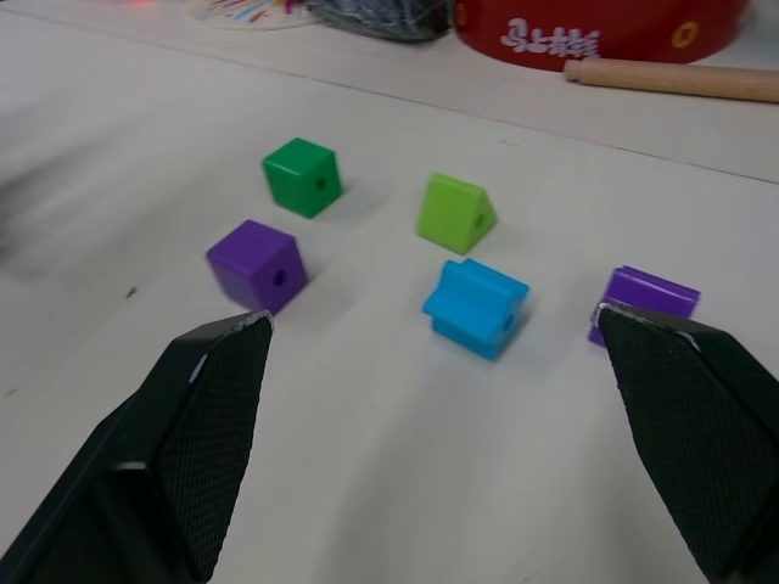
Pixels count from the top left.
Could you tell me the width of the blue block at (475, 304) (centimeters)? About 3.5 cm.
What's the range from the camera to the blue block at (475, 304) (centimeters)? About 18.0 cm.
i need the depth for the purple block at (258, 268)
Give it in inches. About 7.6 in.
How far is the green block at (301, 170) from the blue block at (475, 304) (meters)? About 0.117 m.
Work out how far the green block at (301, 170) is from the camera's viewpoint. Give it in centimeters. About 24.0 cm.
